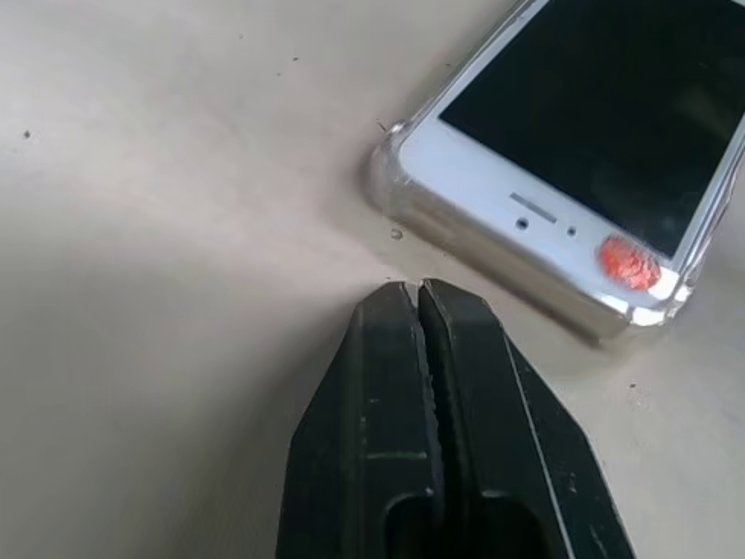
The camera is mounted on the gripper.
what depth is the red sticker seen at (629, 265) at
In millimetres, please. Close to 101 mm.
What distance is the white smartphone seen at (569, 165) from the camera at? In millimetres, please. 111 mm, roughly.
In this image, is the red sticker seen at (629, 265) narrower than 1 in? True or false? True
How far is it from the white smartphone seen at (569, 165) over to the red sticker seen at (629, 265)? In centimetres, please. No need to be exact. I'd say 2 cm.
